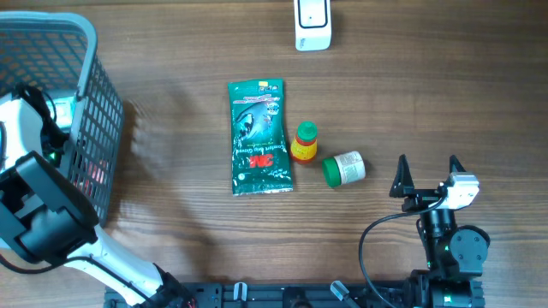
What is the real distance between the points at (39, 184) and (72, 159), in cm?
31.6
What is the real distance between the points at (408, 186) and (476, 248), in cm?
14.7
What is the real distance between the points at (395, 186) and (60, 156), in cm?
63.4
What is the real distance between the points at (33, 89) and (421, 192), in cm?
74.0
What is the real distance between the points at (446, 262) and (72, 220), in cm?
55.0
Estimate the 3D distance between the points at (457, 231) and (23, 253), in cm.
59.9
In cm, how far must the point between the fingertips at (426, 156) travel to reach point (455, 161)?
5.2
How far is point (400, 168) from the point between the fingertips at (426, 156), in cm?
5.7
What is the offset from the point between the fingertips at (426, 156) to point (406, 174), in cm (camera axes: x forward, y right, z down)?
-4.2, -5.3, 3.2
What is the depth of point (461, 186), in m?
0.713
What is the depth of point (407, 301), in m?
0.729
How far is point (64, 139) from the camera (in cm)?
74.6
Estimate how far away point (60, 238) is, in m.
0.498
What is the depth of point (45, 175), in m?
0.477
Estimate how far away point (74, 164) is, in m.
0.769
